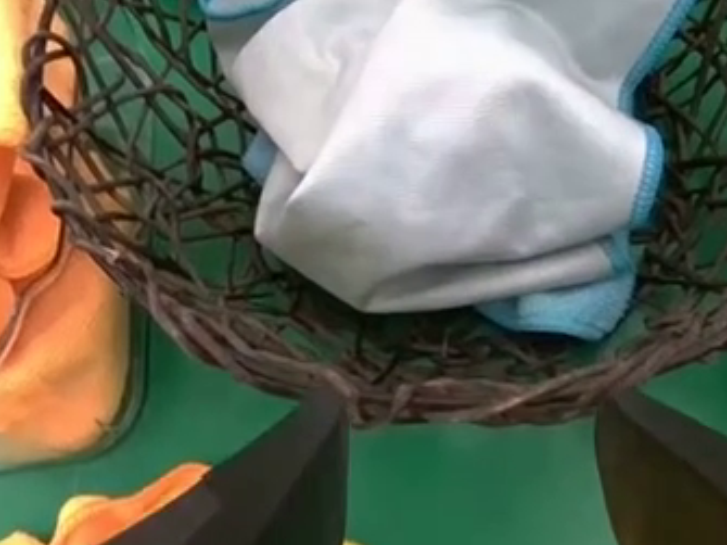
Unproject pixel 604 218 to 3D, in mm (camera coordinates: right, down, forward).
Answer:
(87, -19, 248)

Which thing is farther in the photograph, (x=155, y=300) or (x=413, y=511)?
(x=413, y=511)

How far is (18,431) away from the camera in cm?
27.7

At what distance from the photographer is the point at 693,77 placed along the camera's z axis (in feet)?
1.071

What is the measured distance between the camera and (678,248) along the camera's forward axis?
293mm

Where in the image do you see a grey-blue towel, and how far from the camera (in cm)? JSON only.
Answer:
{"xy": [448, 118], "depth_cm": 24.5}

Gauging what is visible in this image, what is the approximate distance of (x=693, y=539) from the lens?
2.88 inches

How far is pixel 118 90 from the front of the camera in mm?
296

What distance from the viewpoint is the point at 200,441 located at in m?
0.299

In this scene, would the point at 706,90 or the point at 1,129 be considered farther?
the point at 706,90

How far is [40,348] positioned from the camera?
0.271 meters

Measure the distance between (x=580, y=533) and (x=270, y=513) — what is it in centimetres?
22.7

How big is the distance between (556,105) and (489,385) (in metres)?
0.113

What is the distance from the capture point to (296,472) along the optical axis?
0.075m

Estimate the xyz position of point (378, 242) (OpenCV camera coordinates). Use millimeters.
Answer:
(6, -10, 251)

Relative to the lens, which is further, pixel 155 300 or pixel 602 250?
pixel 602 250

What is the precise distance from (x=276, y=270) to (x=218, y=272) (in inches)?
1.03

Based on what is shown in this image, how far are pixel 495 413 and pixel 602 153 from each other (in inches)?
4.55
